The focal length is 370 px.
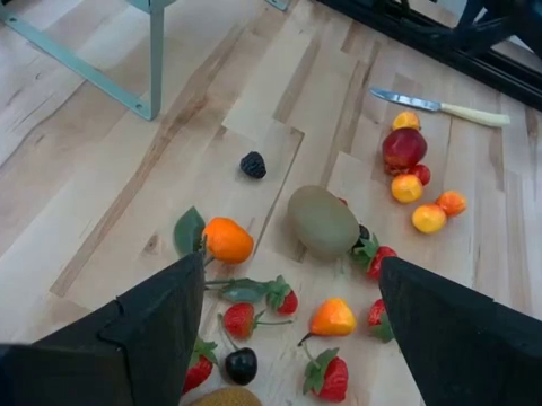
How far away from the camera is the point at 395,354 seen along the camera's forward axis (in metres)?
0.316

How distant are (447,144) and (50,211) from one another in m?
0.465

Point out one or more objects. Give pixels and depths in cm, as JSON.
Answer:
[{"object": "kiwi", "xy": [323, 220], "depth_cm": 32.0}, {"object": "blackberry", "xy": [252, 166], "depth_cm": 35.7}]

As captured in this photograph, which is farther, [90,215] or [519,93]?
[519,93]

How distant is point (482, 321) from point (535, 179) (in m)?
0.544

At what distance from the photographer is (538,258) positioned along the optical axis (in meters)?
0.427

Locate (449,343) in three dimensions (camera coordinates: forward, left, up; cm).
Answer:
(7.5, -3.7, -2.9)

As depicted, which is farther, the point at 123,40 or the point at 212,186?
the point at 123,40

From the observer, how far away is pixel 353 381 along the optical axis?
0.967 ft

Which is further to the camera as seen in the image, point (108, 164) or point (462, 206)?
point (462, 206)

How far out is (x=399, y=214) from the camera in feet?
1.311

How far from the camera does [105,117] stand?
0.353m

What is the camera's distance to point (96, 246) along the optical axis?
0.290 metres

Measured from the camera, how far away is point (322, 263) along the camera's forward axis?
34.1 centimetres

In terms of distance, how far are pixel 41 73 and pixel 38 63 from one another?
15 mm

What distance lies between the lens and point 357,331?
31.6cm

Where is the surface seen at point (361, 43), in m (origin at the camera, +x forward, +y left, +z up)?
(0.553, -0.136, 0.240)

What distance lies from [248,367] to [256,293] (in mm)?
61
